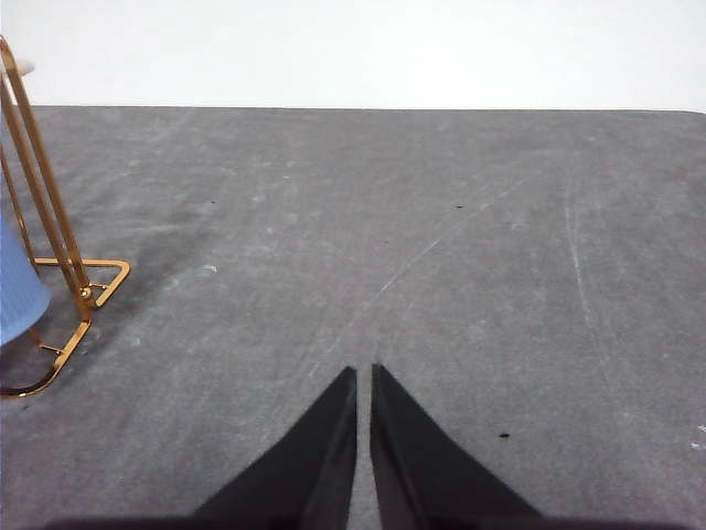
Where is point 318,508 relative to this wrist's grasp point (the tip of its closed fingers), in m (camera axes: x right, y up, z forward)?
(-0.007, -0.007, -0.049)

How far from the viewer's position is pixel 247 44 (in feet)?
2.10

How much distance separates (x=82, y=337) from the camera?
0.30 meters

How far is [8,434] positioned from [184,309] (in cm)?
11.4

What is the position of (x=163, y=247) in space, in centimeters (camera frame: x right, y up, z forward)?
(-15.5, 1.2, 39.1)

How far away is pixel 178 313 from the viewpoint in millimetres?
325

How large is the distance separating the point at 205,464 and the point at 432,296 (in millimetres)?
175

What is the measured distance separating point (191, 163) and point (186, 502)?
38.8 cm

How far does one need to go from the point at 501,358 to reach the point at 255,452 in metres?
0.15

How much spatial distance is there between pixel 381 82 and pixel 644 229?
38.6 cm

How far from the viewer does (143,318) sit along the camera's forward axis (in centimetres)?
32.1

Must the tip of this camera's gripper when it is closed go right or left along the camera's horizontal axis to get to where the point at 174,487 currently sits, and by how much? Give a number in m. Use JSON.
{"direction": "left", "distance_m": 0.085}

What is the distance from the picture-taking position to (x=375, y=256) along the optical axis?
14.91 inches

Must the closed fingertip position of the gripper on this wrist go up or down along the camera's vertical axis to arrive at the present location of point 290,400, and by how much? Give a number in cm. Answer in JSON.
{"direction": "down", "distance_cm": 4.3}

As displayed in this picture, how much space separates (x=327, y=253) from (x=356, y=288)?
50mm

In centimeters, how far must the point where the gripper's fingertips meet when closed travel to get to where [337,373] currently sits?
16.1

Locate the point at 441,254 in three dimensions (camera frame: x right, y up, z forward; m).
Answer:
(0.061, 0.007, 0.381)

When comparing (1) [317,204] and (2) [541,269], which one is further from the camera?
(1) [317,204]

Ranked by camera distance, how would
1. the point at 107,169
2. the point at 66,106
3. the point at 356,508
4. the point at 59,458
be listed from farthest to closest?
1. the point at 66,106
2. the point at 107,169
3. the point at 59,458
4. the point at 356,508

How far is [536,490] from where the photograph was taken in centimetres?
22.1

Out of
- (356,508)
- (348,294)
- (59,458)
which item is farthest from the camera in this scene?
(348,294)

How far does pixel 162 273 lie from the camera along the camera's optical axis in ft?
1.19

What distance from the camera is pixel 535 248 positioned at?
387 mm

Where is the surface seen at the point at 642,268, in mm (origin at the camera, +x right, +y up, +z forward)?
(204, -4, 363)

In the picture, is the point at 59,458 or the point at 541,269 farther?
the point at 541,269

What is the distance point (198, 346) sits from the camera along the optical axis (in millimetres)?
299
